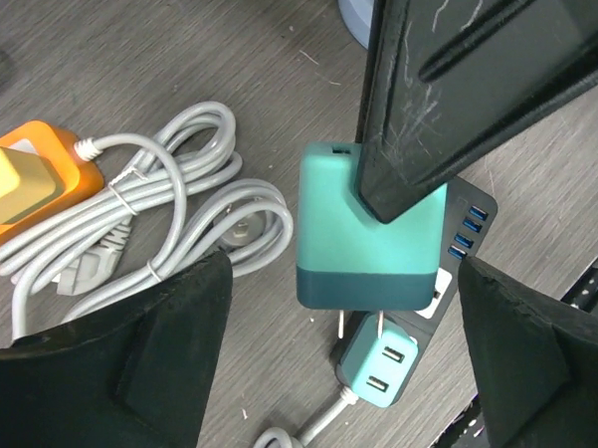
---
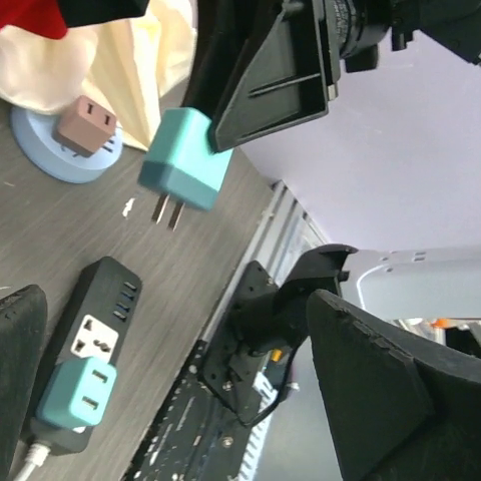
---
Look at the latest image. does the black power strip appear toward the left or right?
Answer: left
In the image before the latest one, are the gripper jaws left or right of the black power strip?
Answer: left
